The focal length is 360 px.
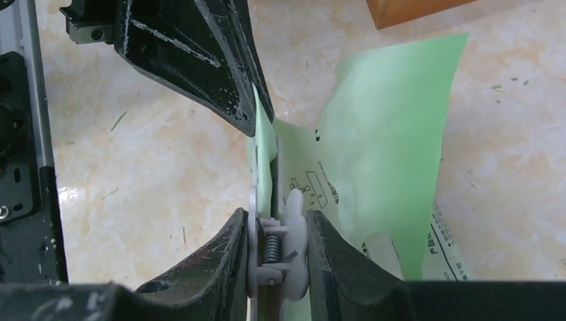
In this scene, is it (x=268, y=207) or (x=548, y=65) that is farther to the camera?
(x=548, y=65)

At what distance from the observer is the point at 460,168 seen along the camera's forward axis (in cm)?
31.7

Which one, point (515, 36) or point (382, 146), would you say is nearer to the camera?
point (382, 146)

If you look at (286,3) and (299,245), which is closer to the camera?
(299,245)

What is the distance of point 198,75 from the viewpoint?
183 millimetres

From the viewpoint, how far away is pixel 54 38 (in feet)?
1.443

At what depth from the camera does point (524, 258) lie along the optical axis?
0.291m

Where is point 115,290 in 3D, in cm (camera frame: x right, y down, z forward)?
(-1.6, 1.3, 3.5)

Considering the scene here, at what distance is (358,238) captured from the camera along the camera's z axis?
18.3 cm

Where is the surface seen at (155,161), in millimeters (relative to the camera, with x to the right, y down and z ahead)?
(-131, 1, 375)

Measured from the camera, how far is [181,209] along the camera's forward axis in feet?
1.172

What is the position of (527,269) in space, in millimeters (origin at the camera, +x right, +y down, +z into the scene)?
(201, 90, 288)

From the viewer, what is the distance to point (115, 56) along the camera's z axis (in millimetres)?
416

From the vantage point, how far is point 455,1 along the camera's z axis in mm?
345

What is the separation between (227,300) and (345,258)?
32 mm

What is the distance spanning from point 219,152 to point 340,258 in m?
0.284

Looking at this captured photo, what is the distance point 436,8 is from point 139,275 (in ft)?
1.271

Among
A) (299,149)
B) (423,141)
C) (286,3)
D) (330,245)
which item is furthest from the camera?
(286,3)

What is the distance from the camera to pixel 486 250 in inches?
11.71

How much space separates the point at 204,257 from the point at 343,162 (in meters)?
0.120

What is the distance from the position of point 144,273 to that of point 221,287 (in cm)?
30.9

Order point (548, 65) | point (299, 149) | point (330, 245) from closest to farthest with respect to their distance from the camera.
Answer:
1. point (330, 245)
2. point (299, 149)
3. point (548, 65)

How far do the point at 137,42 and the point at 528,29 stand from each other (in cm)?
34.7
